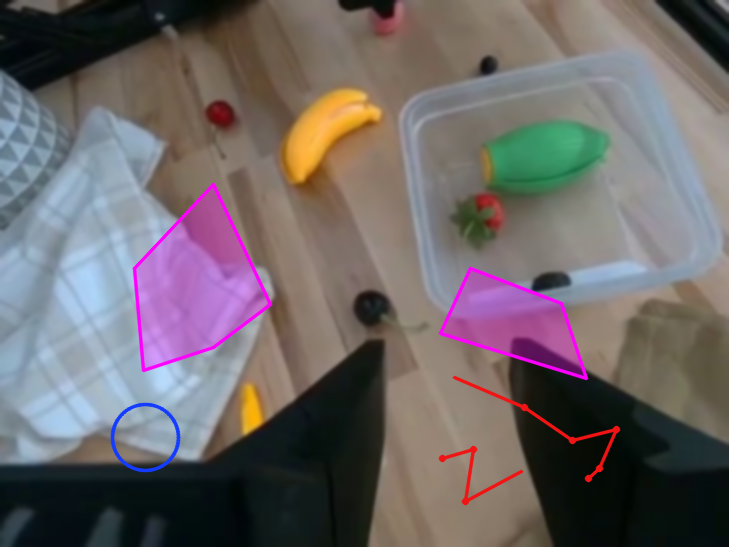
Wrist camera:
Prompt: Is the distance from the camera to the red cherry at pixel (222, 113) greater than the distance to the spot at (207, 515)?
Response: yep

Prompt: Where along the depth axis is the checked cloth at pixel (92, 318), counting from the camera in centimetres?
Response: 35.5

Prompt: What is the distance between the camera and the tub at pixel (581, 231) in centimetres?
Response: 34.6

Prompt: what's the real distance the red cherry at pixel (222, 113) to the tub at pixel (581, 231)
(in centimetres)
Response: 32.4

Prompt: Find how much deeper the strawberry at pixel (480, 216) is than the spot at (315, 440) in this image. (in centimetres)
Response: 27.2

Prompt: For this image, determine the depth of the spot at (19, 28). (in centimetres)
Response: 49.9

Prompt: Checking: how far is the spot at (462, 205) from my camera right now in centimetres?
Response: 35.0

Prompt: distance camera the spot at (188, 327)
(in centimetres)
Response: 37.0

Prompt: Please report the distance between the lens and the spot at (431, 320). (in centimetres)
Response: 34.9

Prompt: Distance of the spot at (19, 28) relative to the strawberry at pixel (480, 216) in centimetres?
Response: 48.2

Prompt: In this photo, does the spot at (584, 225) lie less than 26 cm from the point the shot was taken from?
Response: nope

